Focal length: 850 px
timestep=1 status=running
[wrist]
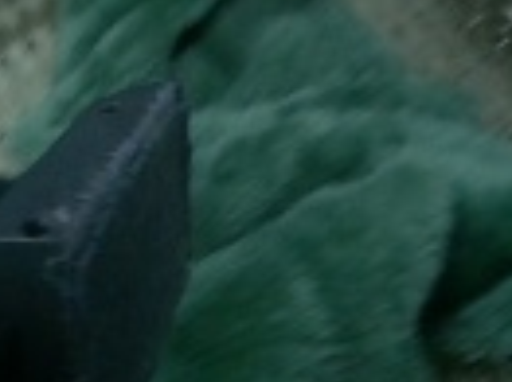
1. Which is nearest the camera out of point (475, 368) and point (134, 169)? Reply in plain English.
Point (134, 169) is closer.
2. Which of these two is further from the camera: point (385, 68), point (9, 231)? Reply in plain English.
Point (385, 68) is further away.
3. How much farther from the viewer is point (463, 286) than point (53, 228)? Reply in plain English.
About 105 mm further away.
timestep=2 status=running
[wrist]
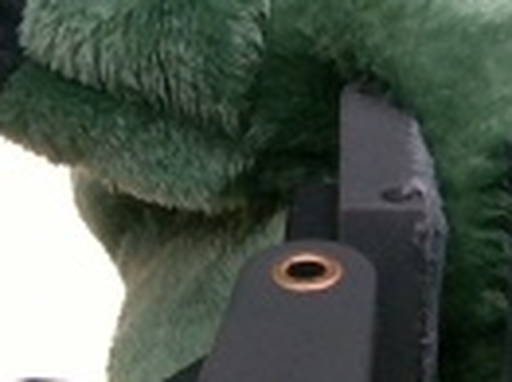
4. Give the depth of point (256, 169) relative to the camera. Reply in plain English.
Point (256, 169) sits about 113 mm away.
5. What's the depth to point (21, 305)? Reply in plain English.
Depth: 321 mm.
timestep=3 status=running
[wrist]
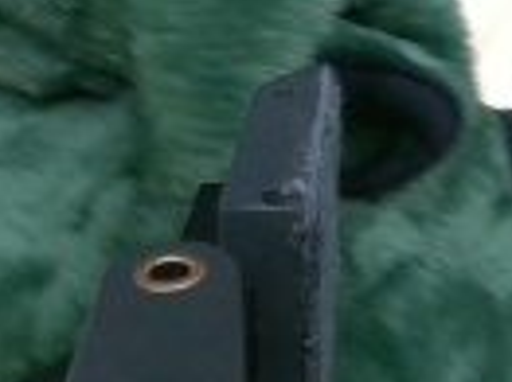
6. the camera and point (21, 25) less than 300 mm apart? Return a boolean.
true
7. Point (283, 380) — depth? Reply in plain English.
Around 80 mm.
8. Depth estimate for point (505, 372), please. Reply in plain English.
I'd estimate 177 mm.
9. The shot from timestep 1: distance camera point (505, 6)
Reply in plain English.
228 mm from the camera.
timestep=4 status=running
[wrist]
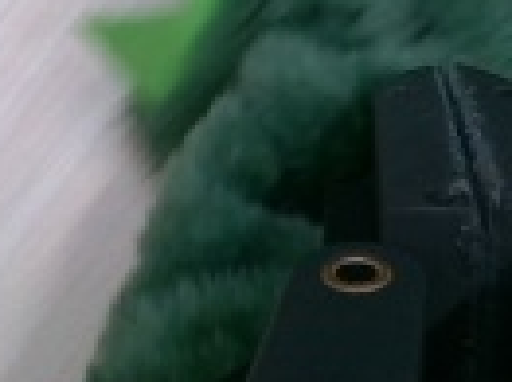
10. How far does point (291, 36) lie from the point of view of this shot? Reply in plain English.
Estimated at 102 mm.
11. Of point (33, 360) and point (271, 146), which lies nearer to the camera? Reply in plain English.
Closer: point (271, 146)
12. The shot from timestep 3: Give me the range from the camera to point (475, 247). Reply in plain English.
Its depth is about 180 mm.
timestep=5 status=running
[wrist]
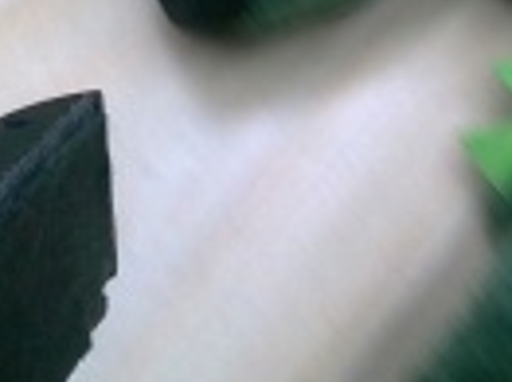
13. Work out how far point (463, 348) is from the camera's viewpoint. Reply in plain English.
129 mm or so.
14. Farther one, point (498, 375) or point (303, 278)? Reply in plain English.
Point (303, 278) lies farther out.
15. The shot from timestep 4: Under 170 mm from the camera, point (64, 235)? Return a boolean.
true
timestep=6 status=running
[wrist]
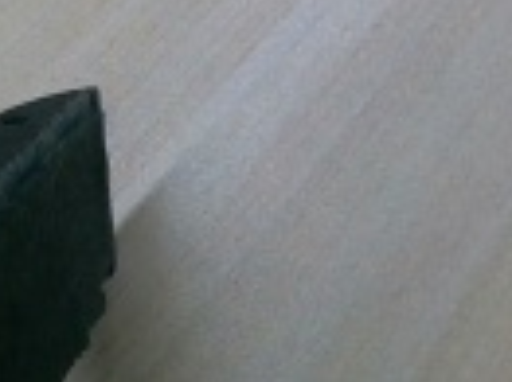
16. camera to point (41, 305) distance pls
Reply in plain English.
I'd say 79 mm.
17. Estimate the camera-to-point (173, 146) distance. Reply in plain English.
113 mm.
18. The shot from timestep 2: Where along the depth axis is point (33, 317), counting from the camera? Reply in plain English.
It's roughly 319 mm from the lens.
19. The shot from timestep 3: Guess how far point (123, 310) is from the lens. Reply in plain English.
Around 67 mm.
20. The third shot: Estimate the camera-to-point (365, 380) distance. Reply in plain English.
It's roughly 159 mm from the lens.
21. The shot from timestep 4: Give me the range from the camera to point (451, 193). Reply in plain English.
Approximately 78 mm.
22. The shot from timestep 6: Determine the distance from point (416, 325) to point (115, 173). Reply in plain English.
~43 mm
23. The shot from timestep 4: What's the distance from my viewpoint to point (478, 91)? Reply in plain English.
94 mm, roughly.
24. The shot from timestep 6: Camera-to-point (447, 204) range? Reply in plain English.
106 mm from the camera.
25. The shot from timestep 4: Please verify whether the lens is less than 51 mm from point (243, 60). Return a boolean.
false
